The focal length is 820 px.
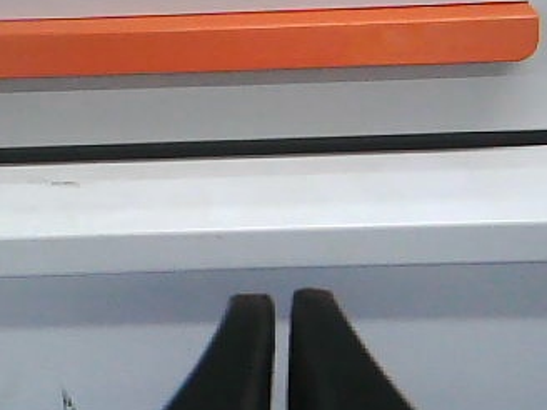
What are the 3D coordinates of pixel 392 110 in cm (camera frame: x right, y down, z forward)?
(5.9, -4.7, 40.3)

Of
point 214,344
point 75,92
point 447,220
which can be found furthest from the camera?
point 75,92

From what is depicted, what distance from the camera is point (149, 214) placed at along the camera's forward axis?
0.373m

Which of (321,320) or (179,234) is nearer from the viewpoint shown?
(321,320)

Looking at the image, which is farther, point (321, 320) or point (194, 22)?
point (194, 22)

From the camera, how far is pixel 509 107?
0.403m

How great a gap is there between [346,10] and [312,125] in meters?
0.060

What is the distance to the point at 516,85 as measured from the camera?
0.397 m

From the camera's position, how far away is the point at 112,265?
37.1cm

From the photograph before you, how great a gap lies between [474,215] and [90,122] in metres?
0.189

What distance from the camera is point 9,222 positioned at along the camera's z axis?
369 millimetres

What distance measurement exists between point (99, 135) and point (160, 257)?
79mm

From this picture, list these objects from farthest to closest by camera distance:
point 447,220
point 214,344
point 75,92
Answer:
point 75,92, point 447,220, point 214,344

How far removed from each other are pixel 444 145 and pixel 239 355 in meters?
0.336

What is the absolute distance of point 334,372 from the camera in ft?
0.308

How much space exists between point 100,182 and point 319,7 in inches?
5.22

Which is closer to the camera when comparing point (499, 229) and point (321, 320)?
point (321, 320)

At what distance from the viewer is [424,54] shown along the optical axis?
1.208 feet

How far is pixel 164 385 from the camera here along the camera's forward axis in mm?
413

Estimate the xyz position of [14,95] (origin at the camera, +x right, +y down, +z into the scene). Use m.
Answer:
(-0.124, -0.053, 0.394)

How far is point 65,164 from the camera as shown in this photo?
40.4cm

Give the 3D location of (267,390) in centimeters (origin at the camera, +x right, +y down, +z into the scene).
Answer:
(-0.1, 2.2, 9.8)
